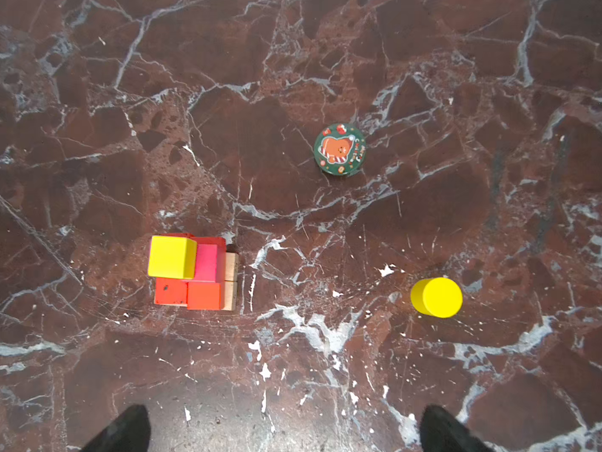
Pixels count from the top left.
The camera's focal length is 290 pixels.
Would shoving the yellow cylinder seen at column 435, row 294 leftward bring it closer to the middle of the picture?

yes

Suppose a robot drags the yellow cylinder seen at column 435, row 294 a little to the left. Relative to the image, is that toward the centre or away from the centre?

toward the centre

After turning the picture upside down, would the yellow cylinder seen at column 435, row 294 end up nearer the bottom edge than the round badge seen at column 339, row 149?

no

